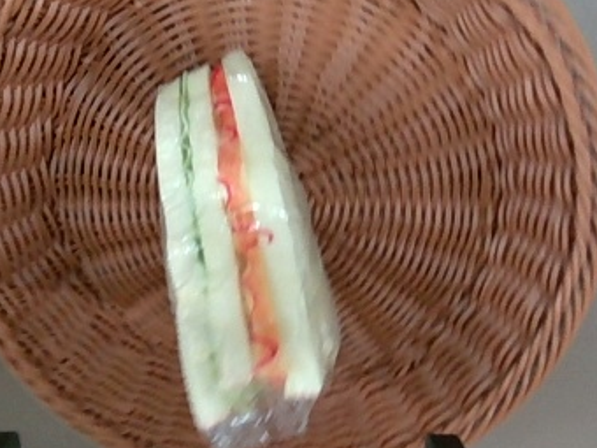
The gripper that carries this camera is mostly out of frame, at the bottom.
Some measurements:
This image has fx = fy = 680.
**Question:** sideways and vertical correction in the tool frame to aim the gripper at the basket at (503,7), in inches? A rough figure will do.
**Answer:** 4 in right, 5 in up

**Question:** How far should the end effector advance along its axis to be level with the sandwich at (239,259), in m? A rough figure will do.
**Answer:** roughly 0.10 m

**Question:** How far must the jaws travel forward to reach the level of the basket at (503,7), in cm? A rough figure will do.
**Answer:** roughly 11 cm

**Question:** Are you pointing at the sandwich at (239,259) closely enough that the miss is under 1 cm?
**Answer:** no

